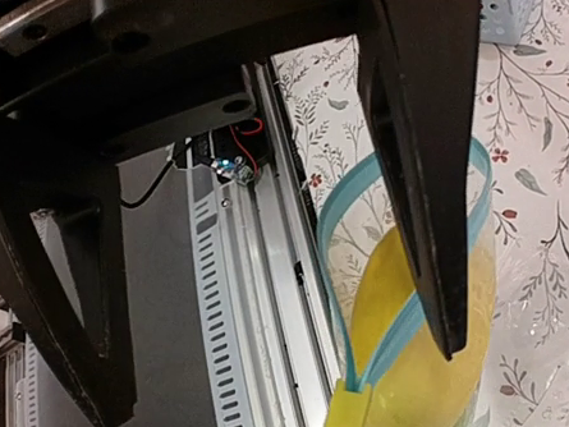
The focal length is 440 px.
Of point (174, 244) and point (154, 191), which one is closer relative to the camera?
point (174, 244)

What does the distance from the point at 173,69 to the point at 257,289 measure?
0.31 metres

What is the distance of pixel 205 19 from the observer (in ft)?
0.26

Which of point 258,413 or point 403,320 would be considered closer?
point 403,320

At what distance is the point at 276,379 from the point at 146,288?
0.21 meters

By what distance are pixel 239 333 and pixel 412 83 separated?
1.132ft

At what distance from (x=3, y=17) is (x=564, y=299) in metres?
0.33

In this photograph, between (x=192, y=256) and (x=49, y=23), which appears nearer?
(x=49, y=23)

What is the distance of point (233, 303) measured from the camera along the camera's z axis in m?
0.40

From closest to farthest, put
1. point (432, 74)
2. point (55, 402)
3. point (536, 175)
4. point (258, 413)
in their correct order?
point (432, 74) < point (536, 175) < point (258, 413) < point (55, 402)

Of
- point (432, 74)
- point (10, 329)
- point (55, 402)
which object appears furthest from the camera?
point (10, 329)

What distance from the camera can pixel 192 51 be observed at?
104mm

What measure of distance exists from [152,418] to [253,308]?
0.16 m

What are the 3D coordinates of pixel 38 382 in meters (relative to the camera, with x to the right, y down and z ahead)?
(-0.357, 0.232, 0.525)

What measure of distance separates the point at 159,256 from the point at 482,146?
35.8cm

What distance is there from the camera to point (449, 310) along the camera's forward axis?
0.267 ft

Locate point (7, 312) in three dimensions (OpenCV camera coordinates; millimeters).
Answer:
(-497, 164, 657)

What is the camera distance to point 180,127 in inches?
4.86

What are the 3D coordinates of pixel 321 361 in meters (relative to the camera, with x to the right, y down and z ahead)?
(0.029, 0.118, 0.335)

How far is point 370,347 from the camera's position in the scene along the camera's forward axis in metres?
0.10

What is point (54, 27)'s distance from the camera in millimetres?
83

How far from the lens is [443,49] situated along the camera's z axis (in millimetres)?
66

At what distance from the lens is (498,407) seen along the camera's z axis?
248mm
